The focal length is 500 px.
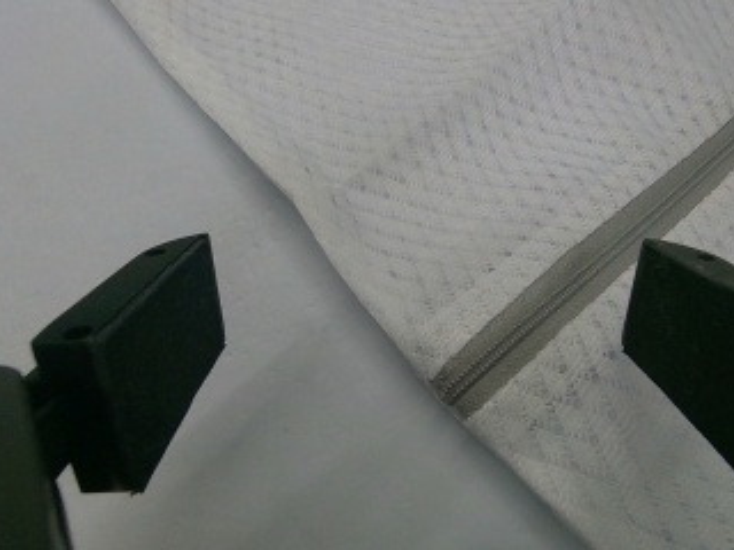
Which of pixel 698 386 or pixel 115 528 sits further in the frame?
pixel 115 528

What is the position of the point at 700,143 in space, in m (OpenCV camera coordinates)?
(0.103, -0.041, 0.147)

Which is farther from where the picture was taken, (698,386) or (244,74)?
(244,74)

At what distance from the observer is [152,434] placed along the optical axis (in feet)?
0.257

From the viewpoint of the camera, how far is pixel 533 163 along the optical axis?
14.7 cm

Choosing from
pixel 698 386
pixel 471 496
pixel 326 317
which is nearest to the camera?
pixel 698 386

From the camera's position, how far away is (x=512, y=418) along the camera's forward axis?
118 mm

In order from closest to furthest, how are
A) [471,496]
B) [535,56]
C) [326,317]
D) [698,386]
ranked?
[698,386] → [471,496] → [326,317] → [535,56]

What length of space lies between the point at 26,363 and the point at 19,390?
0.263ft

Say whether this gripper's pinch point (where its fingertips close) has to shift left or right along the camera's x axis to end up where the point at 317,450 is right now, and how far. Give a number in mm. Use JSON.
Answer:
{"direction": "left", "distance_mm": 27}

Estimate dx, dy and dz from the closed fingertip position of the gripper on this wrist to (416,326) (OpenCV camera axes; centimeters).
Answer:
(-0.2, 1.1, 1.7)

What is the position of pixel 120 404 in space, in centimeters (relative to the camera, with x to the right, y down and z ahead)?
(-3.4, 1.8, 7.1)

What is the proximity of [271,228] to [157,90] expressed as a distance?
0.070m

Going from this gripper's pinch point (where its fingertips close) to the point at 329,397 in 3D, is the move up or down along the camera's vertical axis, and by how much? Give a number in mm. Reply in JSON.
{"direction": "down", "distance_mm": 28}

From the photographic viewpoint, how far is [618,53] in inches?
6.43

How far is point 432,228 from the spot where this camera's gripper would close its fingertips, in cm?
3.3

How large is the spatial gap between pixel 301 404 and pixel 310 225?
50 mm

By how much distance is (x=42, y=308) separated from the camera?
13.8 centimetres

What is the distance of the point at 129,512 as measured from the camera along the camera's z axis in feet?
0.378

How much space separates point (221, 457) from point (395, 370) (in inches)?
1.82

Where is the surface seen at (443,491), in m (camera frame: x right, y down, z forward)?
(0.018, 0.049, 0.113)

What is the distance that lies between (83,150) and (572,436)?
6.51 inches

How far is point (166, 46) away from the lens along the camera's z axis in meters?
0.174

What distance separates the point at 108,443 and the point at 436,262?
0.292 feet

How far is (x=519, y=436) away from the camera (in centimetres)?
11.6

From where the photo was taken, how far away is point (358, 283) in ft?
0.439

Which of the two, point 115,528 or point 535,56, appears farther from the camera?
point 535,56
